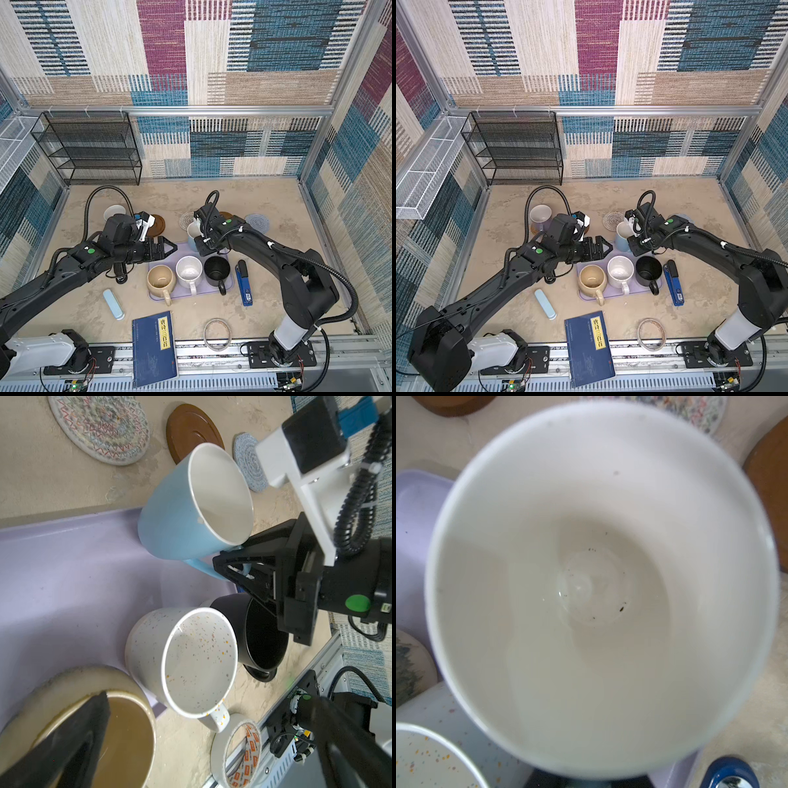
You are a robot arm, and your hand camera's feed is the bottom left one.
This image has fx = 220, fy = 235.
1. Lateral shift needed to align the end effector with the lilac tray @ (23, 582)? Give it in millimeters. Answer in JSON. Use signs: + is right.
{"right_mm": -160}
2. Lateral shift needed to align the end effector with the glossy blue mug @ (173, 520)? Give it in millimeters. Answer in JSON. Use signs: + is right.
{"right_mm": -29}
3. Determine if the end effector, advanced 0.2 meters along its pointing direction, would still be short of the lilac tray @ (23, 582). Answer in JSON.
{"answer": false}
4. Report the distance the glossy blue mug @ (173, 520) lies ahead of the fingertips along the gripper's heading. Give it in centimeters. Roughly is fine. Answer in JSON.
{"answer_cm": 13}
